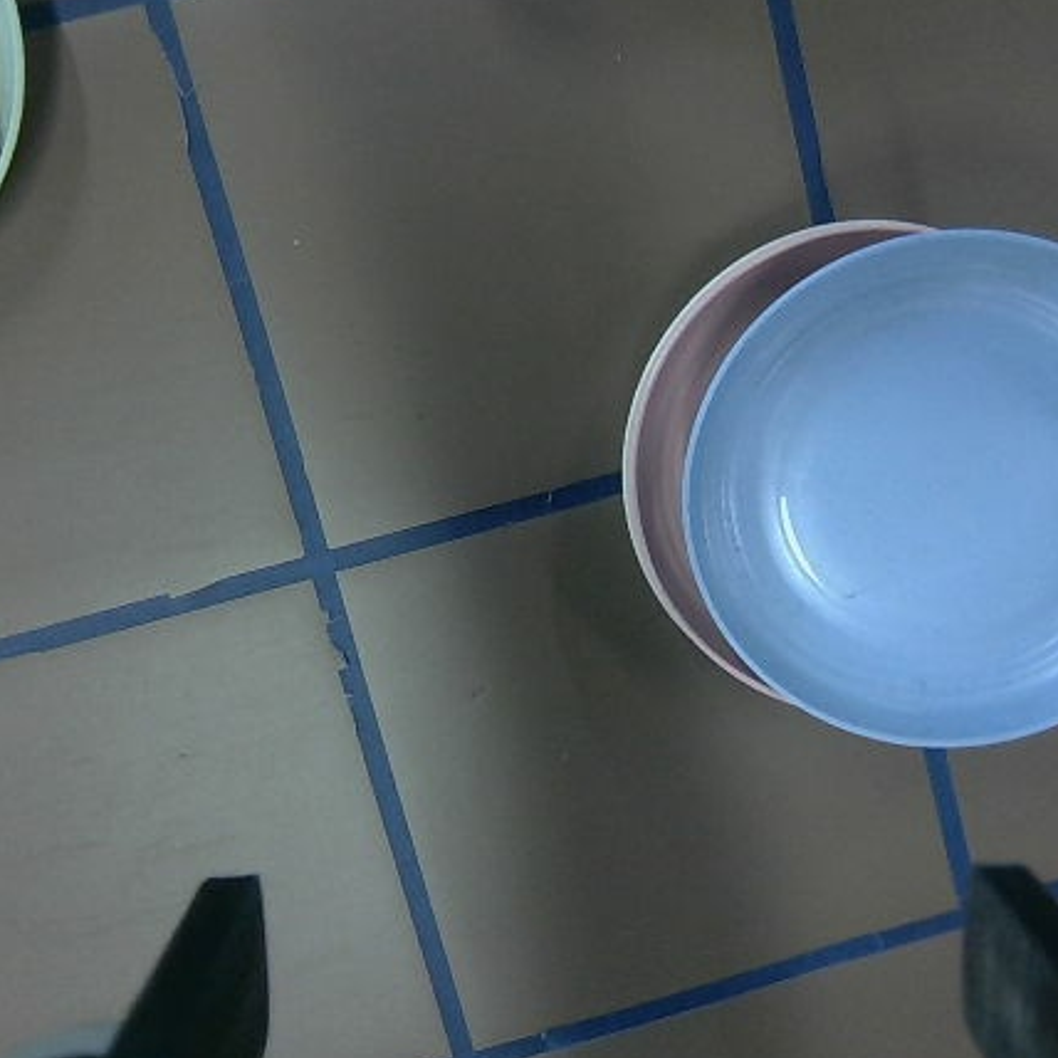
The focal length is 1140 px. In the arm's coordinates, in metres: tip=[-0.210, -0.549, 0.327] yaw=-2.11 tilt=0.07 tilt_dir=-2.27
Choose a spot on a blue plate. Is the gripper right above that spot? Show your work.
Blue plate: pixel (952, 522)
Spot straight below the gripper: (494, 527)
Gap right in the image ≈ 0.175 m
Gap up in the image ≈ 0.007 m
Image right, in the arm's axes = (cos(yaw), sin(yaw)) = (cos(-2.11), sin(-2.11)) = (-0.513, -0.858)
Image up, in the arm's axes = (-sin(yaw), cos(yaw)) = (0.858, -0.513)
Move = gap right · image right + gap up · image up = 0.175 · (-0.513, -0.858) + 0.007 · (0.858, -0.513) = (-0.084, -0.154) m
New position = tip + move = (-0.210, -0.549) + (-0.084, -0.154) = (-0.294, -0.703) m
Length of the move = √((-0.084)² + (-0.154)²) = 0.175 m
Lined up (within 0.02 m)? 0.175 ≥ 0.02, so no
